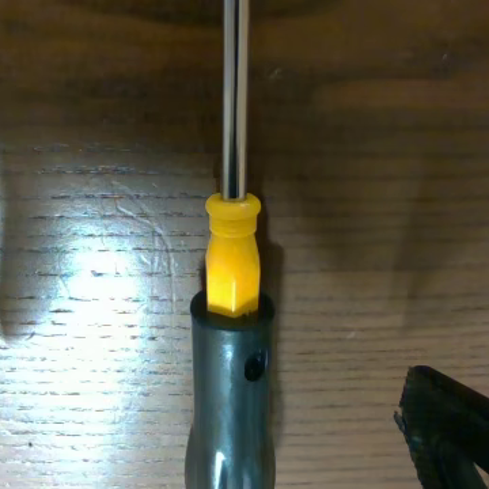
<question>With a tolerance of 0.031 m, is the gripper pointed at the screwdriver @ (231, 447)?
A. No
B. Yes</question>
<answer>B</answer>
